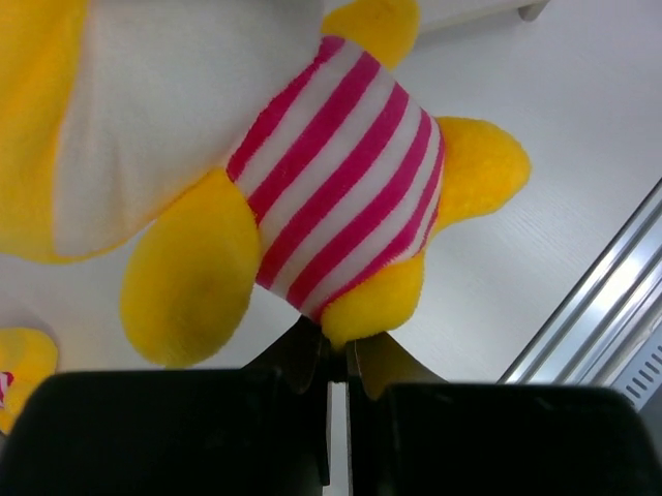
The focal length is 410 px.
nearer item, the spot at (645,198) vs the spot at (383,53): spot at (383,53)
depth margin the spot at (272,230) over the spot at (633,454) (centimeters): 6.9
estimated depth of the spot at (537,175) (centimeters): 44.8
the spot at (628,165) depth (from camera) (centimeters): 44.5
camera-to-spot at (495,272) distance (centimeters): 44.4
